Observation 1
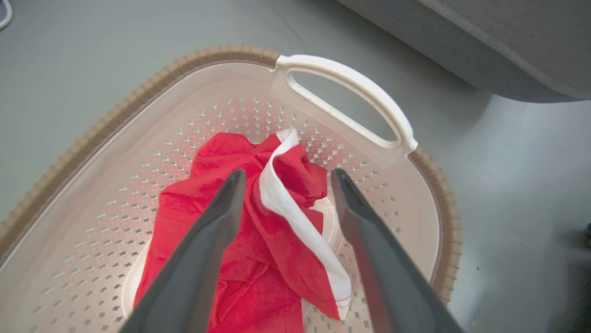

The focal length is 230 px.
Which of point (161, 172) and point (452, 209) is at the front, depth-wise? Point (452, 209)
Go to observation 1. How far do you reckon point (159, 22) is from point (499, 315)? 25.7 in
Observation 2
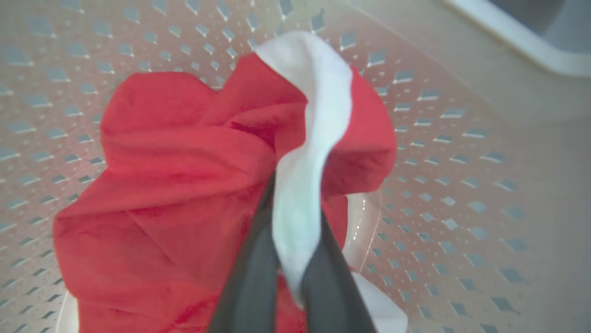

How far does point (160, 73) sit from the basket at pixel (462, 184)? 6.7 in
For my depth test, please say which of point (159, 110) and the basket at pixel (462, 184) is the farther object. Point (159, 110)
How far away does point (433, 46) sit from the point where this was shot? 2.7 in
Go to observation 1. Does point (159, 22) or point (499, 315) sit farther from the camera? Point (159, 22)
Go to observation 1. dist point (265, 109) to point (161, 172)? 4.7 in
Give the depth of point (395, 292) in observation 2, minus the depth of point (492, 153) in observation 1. -7.9 in
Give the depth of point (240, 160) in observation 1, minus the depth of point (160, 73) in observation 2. 3.3 in
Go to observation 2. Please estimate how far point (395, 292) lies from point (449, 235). 2.1 in
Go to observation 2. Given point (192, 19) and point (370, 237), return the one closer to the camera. Point (192, 19)
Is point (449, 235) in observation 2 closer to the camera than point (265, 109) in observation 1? Yes
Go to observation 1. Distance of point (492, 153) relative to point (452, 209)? 11.5 in
